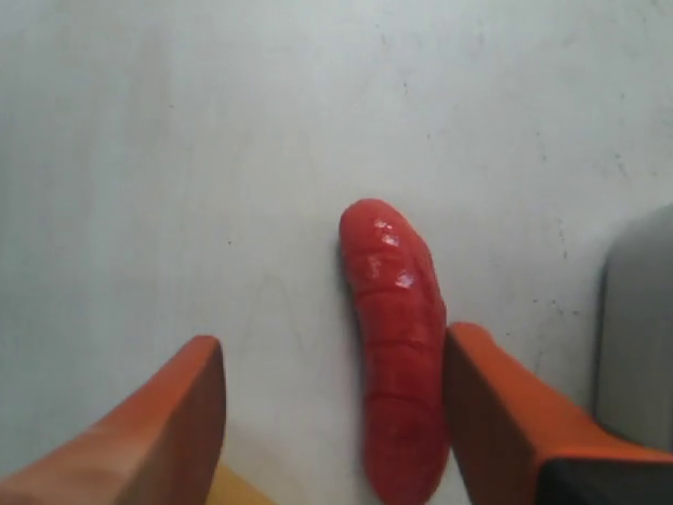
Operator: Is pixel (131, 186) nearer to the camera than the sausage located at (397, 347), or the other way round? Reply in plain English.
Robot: Of the sausage located at (397, 347) and pixel (131, 186), nearest the camera position is the sausage located at (397, 347).
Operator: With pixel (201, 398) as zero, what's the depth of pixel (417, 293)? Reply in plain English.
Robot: The depth of pixel (417, 293) exceeds that of pixel (201, 398) by 74 mm.
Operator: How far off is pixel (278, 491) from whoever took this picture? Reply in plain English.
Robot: The camera is separated from pixel (278, 491) by 185 mm.
